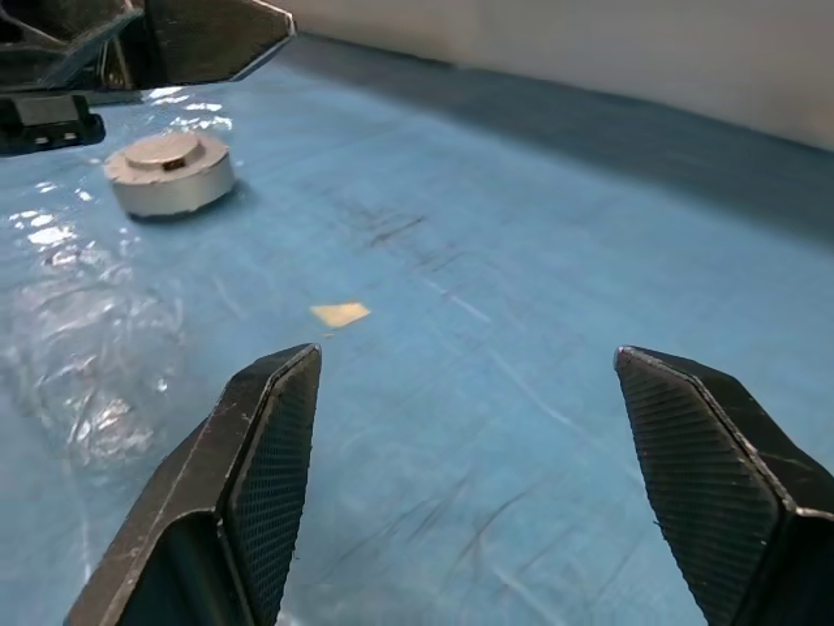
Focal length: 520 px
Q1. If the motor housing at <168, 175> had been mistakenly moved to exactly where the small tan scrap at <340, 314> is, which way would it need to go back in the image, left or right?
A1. left

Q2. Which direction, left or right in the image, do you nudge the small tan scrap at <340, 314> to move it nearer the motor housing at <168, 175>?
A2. left

